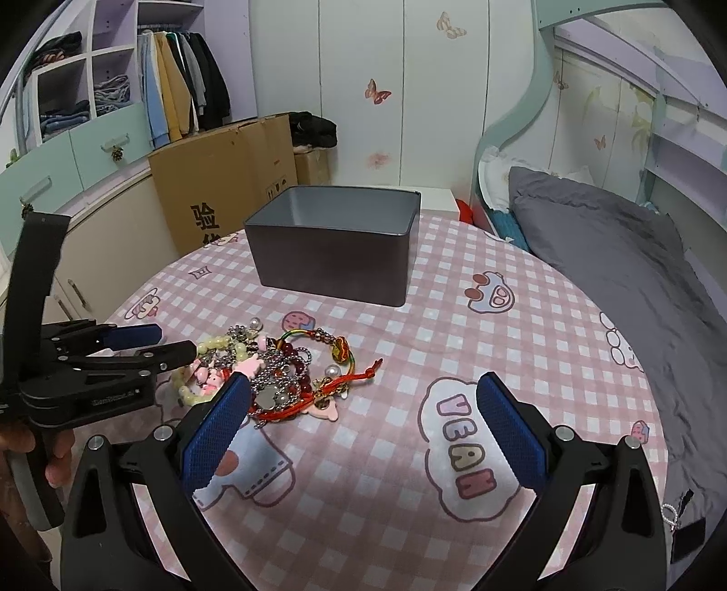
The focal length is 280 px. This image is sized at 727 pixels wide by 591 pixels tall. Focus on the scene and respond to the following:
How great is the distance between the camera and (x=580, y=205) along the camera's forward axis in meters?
0.863

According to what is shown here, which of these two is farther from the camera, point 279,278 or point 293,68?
point 293,68

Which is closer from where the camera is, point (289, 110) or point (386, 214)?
point (386, 214)

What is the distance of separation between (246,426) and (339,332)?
0.099 metres

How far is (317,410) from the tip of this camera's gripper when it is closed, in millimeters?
57

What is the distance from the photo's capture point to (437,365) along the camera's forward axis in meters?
0.188

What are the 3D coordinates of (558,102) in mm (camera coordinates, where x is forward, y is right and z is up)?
(874, 961, 947)

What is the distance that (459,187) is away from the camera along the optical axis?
131.4 centimetres

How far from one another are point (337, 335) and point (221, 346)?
0.306ft

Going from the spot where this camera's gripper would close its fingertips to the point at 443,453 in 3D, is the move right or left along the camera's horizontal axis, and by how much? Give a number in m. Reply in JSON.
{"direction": "right", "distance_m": 0.046}

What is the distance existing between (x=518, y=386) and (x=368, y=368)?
0.353ft

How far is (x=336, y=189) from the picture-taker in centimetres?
27.5

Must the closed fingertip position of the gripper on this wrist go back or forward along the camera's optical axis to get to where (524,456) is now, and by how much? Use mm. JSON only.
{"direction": "back", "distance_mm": 63}

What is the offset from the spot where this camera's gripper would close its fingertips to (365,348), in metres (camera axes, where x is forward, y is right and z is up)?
(0.073, 0.001, -0.001)

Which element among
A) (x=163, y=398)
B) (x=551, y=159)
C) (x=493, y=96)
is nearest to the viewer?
(x=163, y=398)

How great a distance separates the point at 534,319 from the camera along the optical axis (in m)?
0.215

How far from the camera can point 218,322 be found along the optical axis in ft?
0.745

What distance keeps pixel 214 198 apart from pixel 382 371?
2.734ft

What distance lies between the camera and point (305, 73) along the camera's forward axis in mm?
1022

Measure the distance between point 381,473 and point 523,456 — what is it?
91 millimetres

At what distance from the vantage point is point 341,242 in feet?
0.676

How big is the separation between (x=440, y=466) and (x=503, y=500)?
0.147 ft

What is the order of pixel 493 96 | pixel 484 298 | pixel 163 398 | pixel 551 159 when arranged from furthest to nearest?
pixel 551 159 → pixel 493 96 → pixel 484 298 → pixel 163 398

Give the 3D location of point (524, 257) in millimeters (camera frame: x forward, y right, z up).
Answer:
(288, 189, 45)

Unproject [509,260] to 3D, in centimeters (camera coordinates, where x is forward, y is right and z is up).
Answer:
(28.2, 16.4, 3.9)

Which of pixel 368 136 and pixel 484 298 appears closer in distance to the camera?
pixel 484 298

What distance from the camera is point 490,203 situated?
105.8 cm
